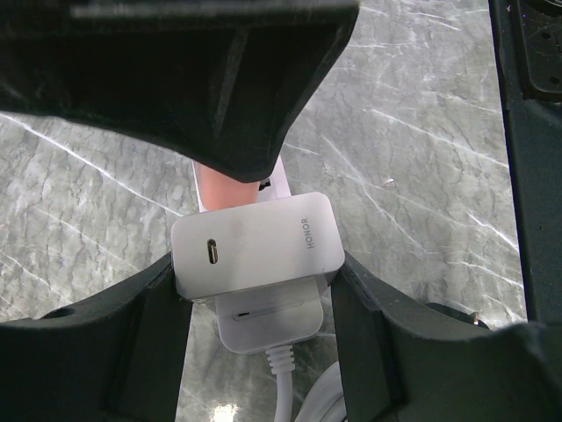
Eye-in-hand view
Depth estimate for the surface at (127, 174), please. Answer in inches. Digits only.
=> 8.9
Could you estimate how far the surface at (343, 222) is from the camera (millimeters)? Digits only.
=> 205
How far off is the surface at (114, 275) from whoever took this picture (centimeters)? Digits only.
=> 20.1
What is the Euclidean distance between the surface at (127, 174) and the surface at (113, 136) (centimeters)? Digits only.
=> 3.4
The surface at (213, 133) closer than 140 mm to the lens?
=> Yes
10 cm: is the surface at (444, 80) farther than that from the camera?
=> Yes
